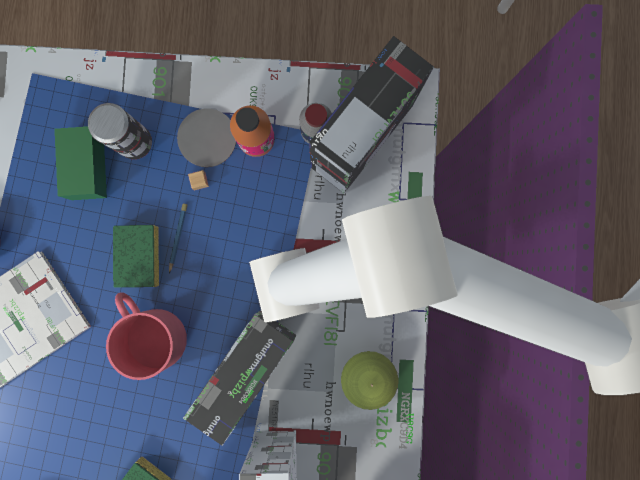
How far do you reckon pixel (287, 294) is from the bottle at (252, 130)? Answer in mm.

258 mm

What distance separates the block at (79, 164) from the camera? Answer in mm.

956 mm

Looking at this photo, what's the depth of the pencil at (177, 236)? Answer in mm.

998 mm

How far is the pencil at (177, 236) away from pixel (554, 48)? Answer in mm.

586 mm

Which has the larger distance to the camera, the cube at (198, 180) or pixel (319, 14)?

pixel (319, 14)

Along the viewing direction, how far away is the bottle at (252, 130)? Answer in mm.

892 mm

Which one's nearer, pixel (287, 294) or pixel (554, 48)?

pixel (287, 294)

